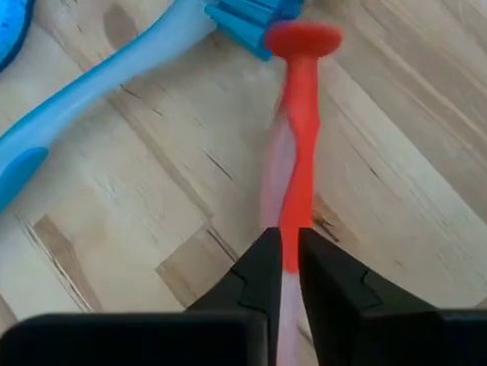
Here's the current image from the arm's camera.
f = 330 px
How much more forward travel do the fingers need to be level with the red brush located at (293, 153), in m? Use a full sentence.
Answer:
In the pointing direction, the distance still to close between the jaws and the red brush located at (293, 153) is 0.038 m.
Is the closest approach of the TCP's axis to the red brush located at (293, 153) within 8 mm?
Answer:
Nope
